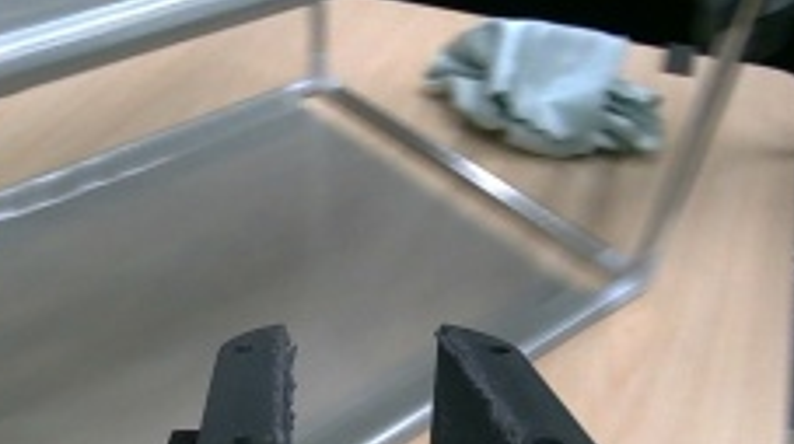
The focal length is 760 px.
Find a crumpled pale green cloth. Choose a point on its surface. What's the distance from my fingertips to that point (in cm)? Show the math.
Where the fingertips would meet: at (361, 389), depth ~ 11.4 cm
Crumpled pale green cloth: at (543, 85), depth ~ 48.2 cm
Forward = object depth - fingertip depth = 48.2 - 11.4 = 36.8 cm
Right of the fingertips ~ 14.8 cm
Down from the fingertips ~ -16.9 cm
Distance = sqrt(forward**2 + right**2 + down**2) = sqrt(36.8**2 + 14.8**2 + (-16.9)**2) = 43.1 cm
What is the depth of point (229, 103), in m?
0.514
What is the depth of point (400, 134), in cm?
47.6
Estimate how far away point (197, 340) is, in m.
0.357
